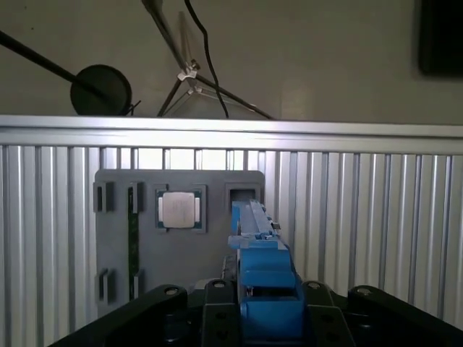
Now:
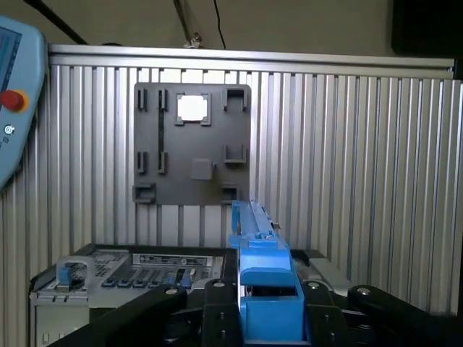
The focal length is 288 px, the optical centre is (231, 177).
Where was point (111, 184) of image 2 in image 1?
[65, 314]
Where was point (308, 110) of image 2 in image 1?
[346, 205]
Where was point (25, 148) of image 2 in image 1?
out of view
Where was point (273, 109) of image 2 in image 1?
[297, 204]
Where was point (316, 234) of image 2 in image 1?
out of view
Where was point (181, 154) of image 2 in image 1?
[163, 273]
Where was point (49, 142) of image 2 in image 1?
out of view
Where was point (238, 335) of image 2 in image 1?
on the gripper
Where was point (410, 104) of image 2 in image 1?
out of view
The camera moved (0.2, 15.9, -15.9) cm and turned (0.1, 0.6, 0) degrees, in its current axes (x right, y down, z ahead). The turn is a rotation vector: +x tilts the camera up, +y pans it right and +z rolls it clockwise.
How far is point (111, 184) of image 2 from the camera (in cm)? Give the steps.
Match in image 1: (65, 314)
Lens distortion: small
With the camera's turn undone = (65, 314) rotated by (-0.1, -0.6, 0) degrees = (61, 315)
Shift in y = 315 − 184 = 131 px
Pixels from centre = 315 − 177 = 138 px
Depth = (focal length × move down − pixels from centre × move ahead) / shift = (288 × 15.9 − 138 × (-15.9)) / 131 = (4579.2 − (-2194.2)) / 131 = 6773.4 / 131 = 51.7 cm
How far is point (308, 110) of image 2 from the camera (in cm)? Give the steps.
Match in image 1: (346, 205)
Lens distortion: small
With the camera's turn undone = (346, 205) rotated by (-0.1, -0.6, 0) degrees = (343, 205)
Shift in y = 205 − 110 = 95 px
Pixels from centre = 205 − 177 = 28 px
Depth = (focal length × move down − pixels from centre × move ahead) / shift = (288 × 15.9 − 28 × (-15.9)) / 95 = (4579.2 − (-445.2)) / 95 = 5024.4 / 95 = 52.9 cm
